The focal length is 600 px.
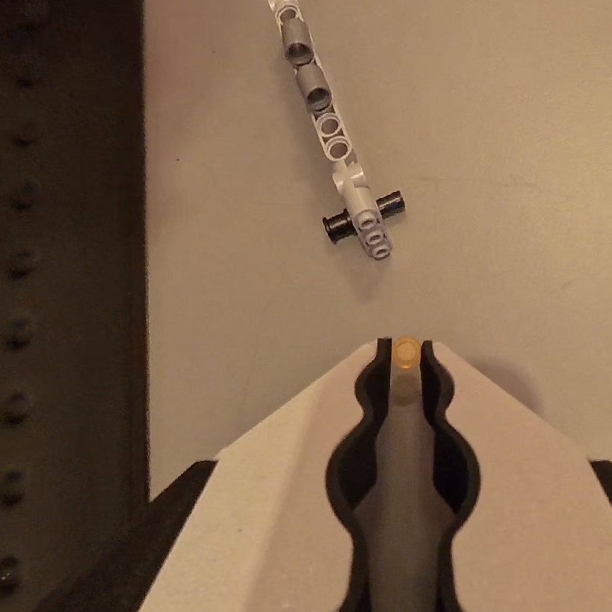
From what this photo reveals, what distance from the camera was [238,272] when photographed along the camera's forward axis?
192mm

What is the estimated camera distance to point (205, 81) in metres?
0.225

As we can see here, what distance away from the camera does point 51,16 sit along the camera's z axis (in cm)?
22.8

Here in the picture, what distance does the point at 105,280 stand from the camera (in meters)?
0.191

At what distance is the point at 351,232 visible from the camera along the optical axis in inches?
7.12

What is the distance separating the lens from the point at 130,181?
0.688ft
